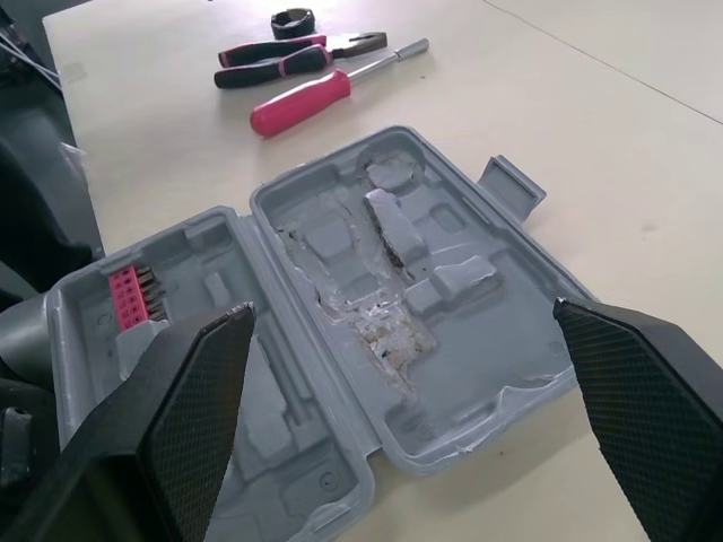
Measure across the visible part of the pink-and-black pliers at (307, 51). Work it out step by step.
Real size ≈ 15.2 cm
Opposite edges: (218, 71), (386, 34)
Size in pixels = √((386 − 218)² + (71 − 34)²) = 172 px
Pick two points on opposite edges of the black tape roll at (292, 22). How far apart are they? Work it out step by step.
Real size ≈ 4.2 cm
Opposite edges: (271, 26), (315, 19)
Size in pixels = √((315 − 271)² + (26 − 19)²) = 45 px
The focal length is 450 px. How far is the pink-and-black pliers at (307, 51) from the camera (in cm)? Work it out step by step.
Depth = focal length × real size ÷ size in pixels = 450 × 15.2 ÷ 172 = 39.8 cm
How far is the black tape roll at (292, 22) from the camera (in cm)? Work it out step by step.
Depth = focal length × real size ÷ size in pixels = 450 × 4.2 ÷ 45 = 42.0 cm
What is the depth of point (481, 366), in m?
0.208
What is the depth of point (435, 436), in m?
0.187
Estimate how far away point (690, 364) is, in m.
0.066
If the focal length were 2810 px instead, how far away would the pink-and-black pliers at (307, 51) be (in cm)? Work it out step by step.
Depth = focal length × real size ÷ size in pixels = 2810 × 15.2 ÷ 172 = 248.3 cm
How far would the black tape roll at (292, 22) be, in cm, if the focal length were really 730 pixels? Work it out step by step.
Depth = focal length × real size ÷ size in pixels = 730 × 4.2 ÷ 45 = 68.1 cm
